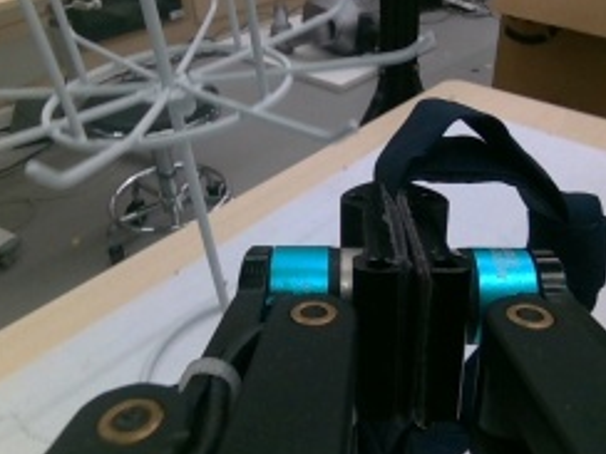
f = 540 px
Could you check if the spot at (70,246) is closer to the camera than 70 centimetres? Reply YES or NO.
NO
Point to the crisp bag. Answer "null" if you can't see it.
null
Locate a dark strap and estimate the distance from the camera (cm). Answer "null" if you can't see it.
(488,160), 13.6 centimetres
Which is at less depth: the spot at (334,100) or the spot at (537,395)?
Between the spot at (334,100) and the spot at (537,395), the one that comes first in depth is the spot at (537,395).
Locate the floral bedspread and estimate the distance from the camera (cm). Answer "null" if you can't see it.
null
